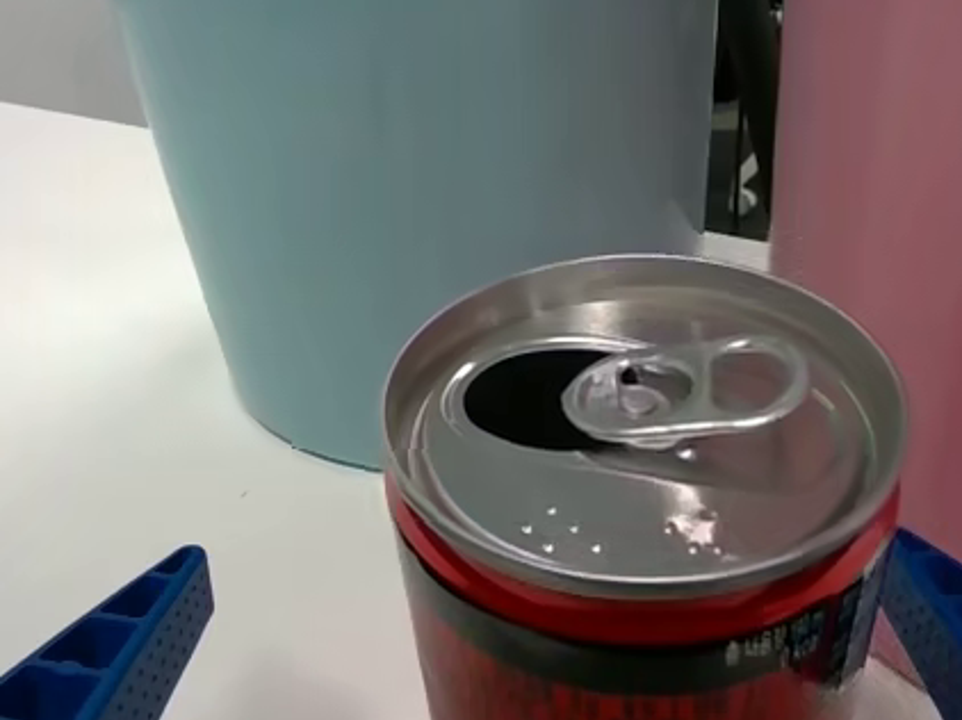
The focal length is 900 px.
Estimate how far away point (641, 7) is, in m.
0.19
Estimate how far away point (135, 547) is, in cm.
21.6
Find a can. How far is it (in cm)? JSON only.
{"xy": [643, 573], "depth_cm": 7.0}
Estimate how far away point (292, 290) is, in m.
0.21
